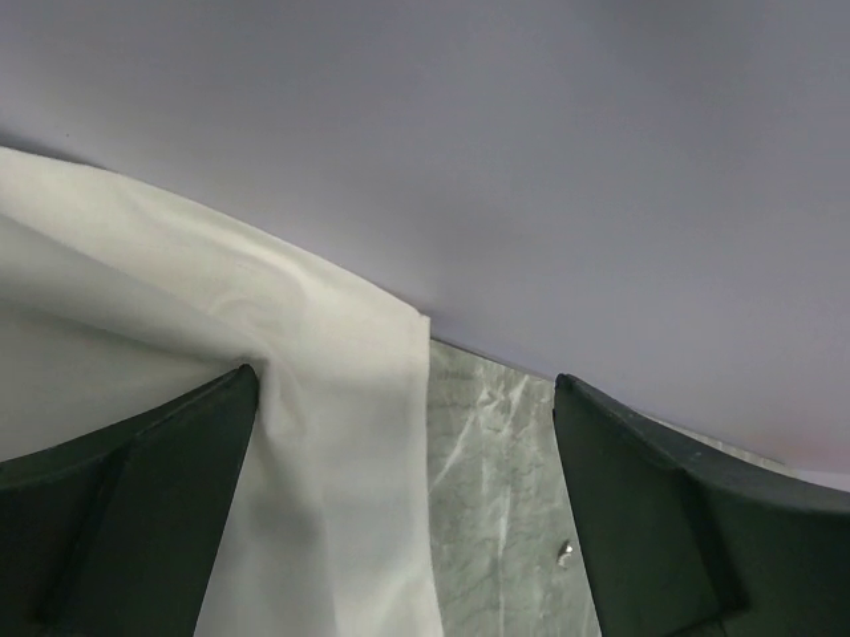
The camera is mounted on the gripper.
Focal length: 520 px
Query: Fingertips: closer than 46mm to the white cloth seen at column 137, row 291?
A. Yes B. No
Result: B
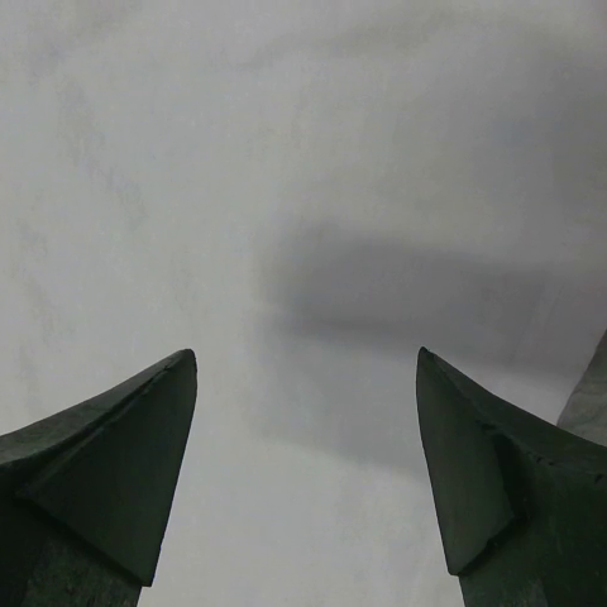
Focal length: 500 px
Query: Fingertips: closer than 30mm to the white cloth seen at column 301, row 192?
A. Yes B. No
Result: B
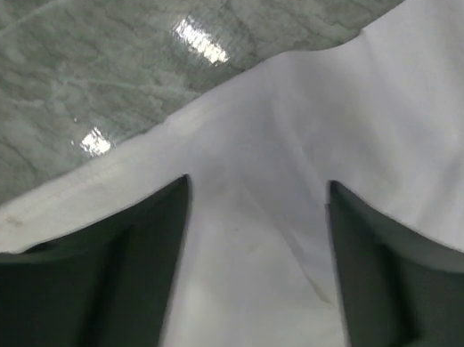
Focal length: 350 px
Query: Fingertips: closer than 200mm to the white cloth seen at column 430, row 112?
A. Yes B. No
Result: A
